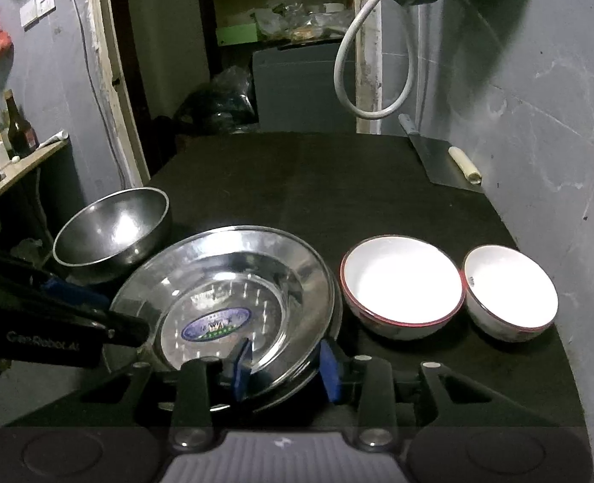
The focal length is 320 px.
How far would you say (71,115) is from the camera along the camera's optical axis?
2.525ft

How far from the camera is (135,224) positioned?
11.77 inches

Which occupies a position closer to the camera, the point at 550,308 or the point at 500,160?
the point at 550,308

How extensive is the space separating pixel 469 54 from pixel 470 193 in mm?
221

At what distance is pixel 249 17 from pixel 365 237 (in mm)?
1917

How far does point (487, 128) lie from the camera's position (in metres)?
0.346

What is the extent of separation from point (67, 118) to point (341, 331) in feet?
3.494

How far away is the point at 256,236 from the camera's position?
0.731 feet

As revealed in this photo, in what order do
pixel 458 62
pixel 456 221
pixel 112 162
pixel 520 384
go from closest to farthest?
pixel 520 384 < pixel 456 221 < pixel 458 62 < pixel 112 162

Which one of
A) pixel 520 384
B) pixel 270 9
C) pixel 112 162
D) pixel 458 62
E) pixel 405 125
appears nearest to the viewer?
pixel 520 384

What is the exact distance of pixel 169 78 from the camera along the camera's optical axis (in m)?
1.601

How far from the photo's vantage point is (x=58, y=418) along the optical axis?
47mm

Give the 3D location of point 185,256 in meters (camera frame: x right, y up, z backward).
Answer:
(-0.080, -0.010, -0.219)

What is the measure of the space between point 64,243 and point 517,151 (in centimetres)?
48.2

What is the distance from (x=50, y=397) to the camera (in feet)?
0.540

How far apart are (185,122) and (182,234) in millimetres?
1561

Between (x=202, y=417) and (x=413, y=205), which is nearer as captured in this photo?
(x=202, y=417)

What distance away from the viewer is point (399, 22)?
574 millimetres

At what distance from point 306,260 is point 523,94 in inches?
11.69

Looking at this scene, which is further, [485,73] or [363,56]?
[363,56]

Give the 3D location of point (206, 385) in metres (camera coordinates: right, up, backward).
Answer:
(-0.024, -0.038, -0.075)

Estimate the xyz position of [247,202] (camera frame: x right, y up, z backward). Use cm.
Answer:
(-5.6, 4.5, -35.8)

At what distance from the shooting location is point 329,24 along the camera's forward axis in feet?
3.510
